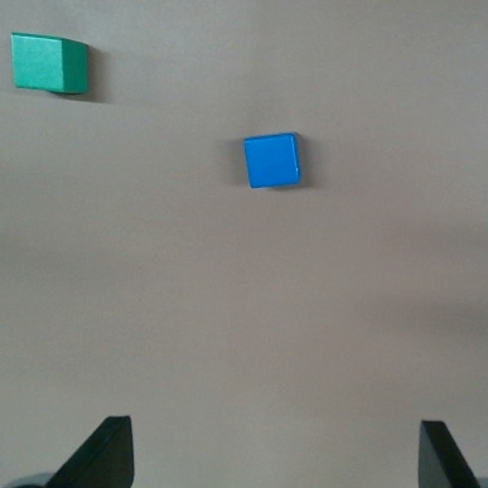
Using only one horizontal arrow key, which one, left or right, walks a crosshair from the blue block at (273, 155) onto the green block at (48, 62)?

Left

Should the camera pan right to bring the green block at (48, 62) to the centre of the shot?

No

